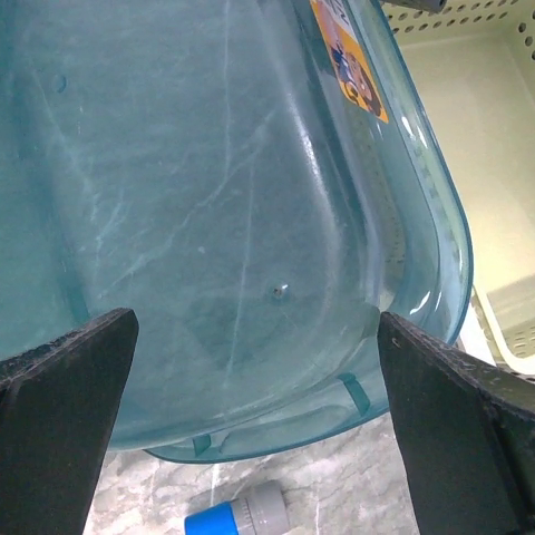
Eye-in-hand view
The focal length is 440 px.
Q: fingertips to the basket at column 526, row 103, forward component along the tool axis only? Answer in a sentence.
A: In the gripper's forward direction, the gap from the tips to the basket at column 526, row 103 measures 30.6 centimeters.
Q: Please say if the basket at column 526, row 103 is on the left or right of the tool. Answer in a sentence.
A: In the photo, the basket at column 526, row 103 is found to the right of the gripper.
